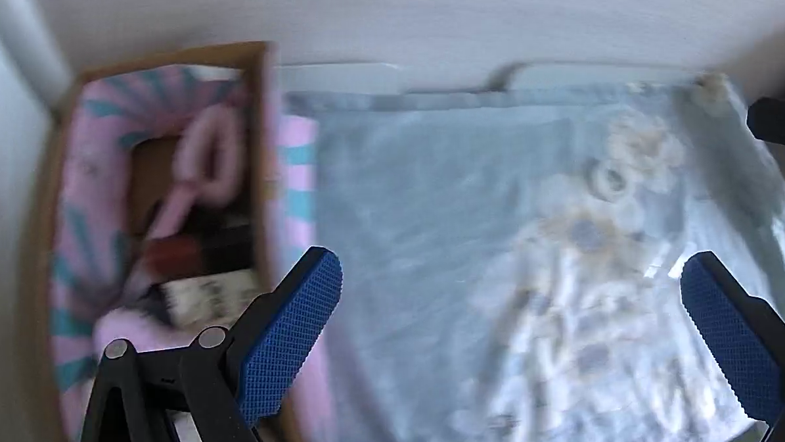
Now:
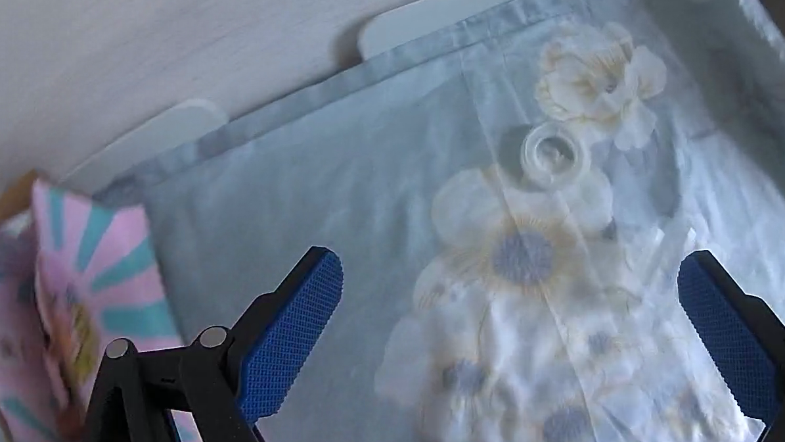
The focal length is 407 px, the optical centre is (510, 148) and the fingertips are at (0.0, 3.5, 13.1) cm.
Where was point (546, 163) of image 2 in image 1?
[607, 184]
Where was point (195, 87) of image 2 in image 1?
[400, 58]
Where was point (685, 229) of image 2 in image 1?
[683, 249]
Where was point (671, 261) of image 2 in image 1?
[673, 265]
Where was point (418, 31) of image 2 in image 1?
[543, 84]
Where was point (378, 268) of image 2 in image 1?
[494, 216]
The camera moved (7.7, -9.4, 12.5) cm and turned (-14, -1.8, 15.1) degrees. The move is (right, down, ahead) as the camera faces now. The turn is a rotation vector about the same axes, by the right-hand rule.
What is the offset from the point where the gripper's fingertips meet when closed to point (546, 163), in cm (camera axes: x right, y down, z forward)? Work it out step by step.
In image 1: (607, 184)
Lens distortion: small
Without the rotation = (607, 184) rotated by (14, 1.8, -15.1) degrees = (615, 56)
Parallax in y = 56 - 163 = -107 px
Pixels from centre = 56 - 148 = -92 px
Depth = (focal length × move down - pixels from centre × move ahead) / parallax = (407 × (-9.4) - (-92) × 12.5) / (-107) = (-3825.8 - (-1150)) / (-107) = -2675.8 / (-107) = 25.0 cm
Right of the camera = (x - centre x) × depth / focal length = (546 - 510) × 25.0 / 407 = 2.2 cm
Down from the camera = (y - centre y) × depth / focal length = (163 - 148) × 25.0 / 407 = 0.9 cm
Offset = (right, down, depth) - fingertips = (2.2, 0.9, 25.0) - (0.0, 3.5, 13.1) = (2.2, -2.6, 11.9) cm
Between the fingers? no
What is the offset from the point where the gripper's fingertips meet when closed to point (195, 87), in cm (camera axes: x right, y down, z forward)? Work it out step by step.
In image 1: (400, 58)
Lens distortion: too large to triangulate
Estimated depth ≈ 19.3 cm
Right of the camera ≈ -19.5 cm
Down from the camera ≈ -3.8 cm
Offset = (right, down, depth) - fingertips = (-19.5, -3.8, 19.3) - (0.0, 3.5, 13.1) = (-19.5, -7.3, 6.2) cm
Between the fingers? no
